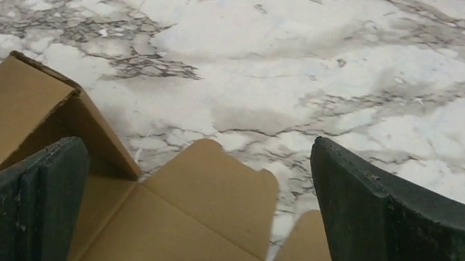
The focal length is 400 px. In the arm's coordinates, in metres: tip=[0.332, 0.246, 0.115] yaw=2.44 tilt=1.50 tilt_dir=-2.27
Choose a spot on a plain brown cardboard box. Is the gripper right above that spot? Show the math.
Plain brown cardboard box: pixel (169, 244)
Spot straight below the gripper: (218, 229)
Gap right in the picture ≈ -0.027 m
Gap up in the picture ≈ -0.008 m
Picture right, in the arm's axes = (cos(yaw), sin(yaw)) = (cos(2.44), sin(2.44)) = (-0.764, 0.645)
Picture up, in the arm's axes = (-sin(yaw), cos(yaw)) = (-0.645, -0.764)
Move = gap right × picture right + gap up × picture up = -0.027 × (-0.764, 0.645) + (-0.008) × (-0.645, -0.764) = (0.026, -0.011) m
Target = tip + move = (0.332, 0.246) + (0.026, -0.011) = (0.358, 0.235) m
Distance to move = √(0.026² + (-0.011)²) = 0.028 m
Lined up (within 0.02 m)? 0.028 ≥ 0.02, so no
